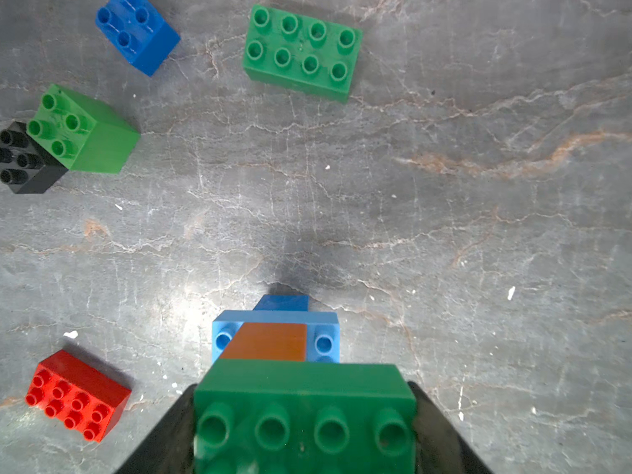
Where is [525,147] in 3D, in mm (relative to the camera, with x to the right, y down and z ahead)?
(129, -51, 181)

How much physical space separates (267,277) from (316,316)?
64 millimetres

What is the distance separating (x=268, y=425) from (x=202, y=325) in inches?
5.71

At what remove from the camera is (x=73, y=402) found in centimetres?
19.4

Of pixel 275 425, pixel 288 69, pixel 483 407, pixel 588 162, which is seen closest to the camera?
pixel 275 425

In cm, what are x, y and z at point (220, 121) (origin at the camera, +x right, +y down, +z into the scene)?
(-6.4, -7.2, 18.4)

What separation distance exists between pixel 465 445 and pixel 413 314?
0.133 meters

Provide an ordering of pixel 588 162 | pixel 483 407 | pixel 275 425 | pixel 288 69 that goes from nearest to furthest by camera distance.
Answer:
pixel 275 425 → pixel 288 69 → pixel 588 162 → pixel 483 407

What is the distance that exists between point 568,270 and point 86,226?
1.090 feet

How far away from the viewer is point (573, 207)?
18.5 cm

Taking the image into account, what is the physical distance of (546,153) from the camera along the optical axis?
0.181m

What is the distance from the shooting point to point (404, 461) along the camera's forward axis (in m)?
0.079

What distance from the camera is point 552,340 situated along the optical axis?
19.8 centimetres

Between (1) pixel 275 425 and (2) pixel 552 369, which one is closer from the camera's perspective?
(1) pixel 275 425

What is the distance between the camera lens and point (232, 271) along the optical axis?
19.8 centimetres

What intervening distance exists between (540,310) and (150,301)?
27.3 centimetres

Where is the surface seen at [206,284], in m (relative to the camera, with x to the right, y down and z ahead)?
(-0.080, 0.032, 0.200)

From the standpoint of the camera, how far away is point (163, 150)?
0.187 metres

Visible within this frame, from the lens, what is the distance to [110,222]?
0.196 meters

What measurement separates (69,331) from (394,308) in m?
0.248

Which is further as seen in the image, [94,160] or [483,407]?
[483,407]

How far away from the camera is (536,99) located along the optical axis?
0.581ft
